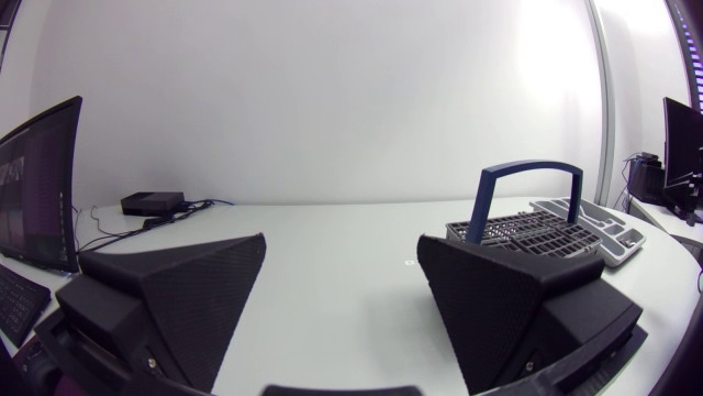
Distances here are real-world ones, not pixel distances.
direct distance point 380,392–point 448,323 ... 8 inches
depth to point 204,218 ... 26 inches
range to point 292,26 ... 27 inches
which farther point 149,221 or point 182,202 ... point 182,202
point 448,323 depth from viewpoint ... 3 inches
